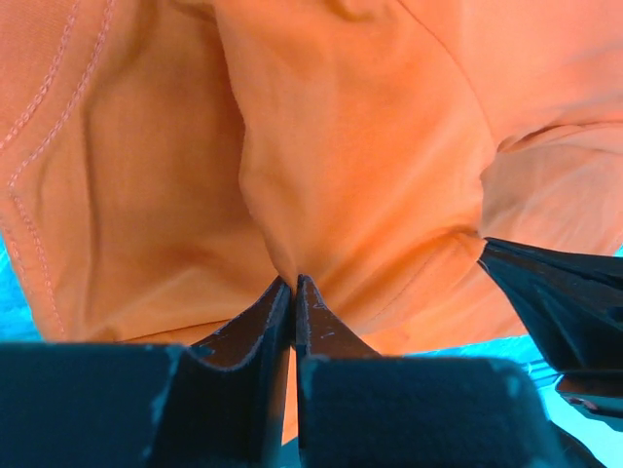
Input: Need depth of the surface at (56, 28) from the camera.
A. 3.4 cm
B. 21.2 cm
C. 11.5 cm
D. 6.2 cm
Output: C
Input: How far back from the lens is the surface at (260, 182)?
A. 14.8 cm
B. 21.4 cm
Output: A
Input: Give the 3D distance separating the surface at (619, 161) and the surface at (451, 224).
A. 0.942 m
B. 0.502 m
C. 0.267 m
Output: C
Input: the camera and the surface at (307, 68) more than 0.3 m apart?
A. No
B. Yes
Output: A
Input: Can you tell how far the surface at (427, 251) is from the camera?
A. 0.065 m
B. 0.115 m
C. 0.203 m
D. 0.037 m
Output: C
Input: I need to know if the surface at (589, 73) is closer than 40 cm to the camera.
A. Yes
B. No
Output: A
